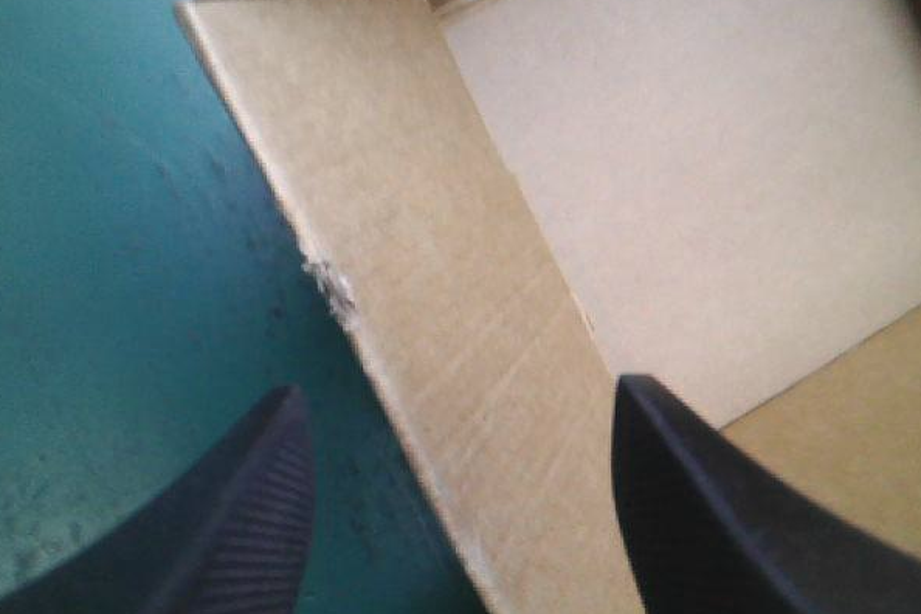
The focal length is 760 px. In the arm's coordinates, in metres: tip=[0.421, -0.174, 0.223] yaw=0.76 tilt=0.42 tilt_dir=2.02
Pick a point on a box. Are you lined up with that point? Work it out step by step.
Box: at (572, 143)
Where the gripper would land: (402, 344)
Error right in the picture: about 0.063 m
Error up in the picture: about 0.070 m
Picture right, in the arm's axes = (cos(yaw), sin(yaw)) = (cos(0.76), sin(0.76)) = (0.725, 0.689)
Picture up, in the arm's axes = (-sin(yaw), cos(yaw)) = (-0.689, 0.725)
Move = error right * picture right + error up * picture up = 0.063 * (0.725, 0.689) + 0.070 * (-0.689, 0.725) = (-0.003, 0.094) m
Target = tip + move = (0.421, -0.174) + (-0.003, 0.094) = (0.418, -0.080) m
Distance to move = sqrt((-0.003)^2 + 0.094^2) = 0.094 m
Lined up (within 0.02 m)? 0.094 >= 0.02, so no
